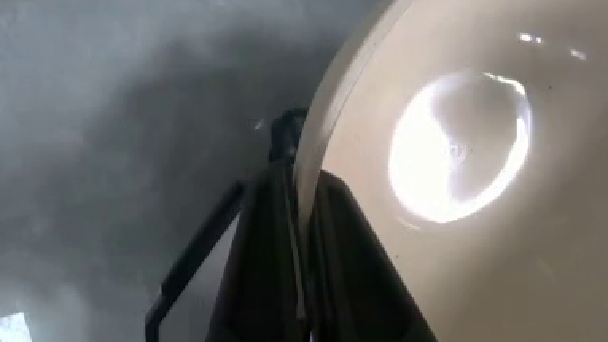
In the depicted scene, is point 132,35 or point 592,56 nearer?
point 592,56

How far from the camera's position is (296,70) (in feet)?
2.10

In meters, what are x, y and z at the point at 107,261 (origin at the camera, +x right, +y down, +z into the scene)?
(-0.250, 0.115, 0.627)

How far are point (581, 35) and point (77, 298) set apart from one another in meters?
0.63

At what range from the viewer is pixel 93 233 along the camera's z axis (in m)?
0.62

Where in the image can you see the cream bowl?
(549,186)

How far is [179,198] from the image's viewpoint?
24.92 inches

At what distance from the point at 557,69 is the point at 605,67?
13mm

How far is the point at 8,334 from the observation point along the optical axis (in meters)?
0.62

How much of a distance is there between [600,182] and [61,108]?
0.56 metres

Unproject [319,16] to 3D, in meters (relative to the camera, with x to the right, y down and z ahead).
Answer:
(0.015, -0.183, 0.637)

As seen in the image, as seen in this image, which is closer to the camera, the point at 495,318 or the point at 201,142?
the point at 495,318

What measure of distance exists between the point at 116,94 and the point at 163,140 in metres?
0.07

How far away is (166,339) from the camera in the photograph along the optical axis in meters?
0.43

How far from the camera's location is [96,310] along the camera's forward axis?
24.98 inches

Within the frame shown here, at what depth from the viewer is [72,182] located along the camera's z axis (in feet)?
1.97

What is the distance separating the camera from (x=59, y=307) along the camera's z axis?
62.3 centimetres
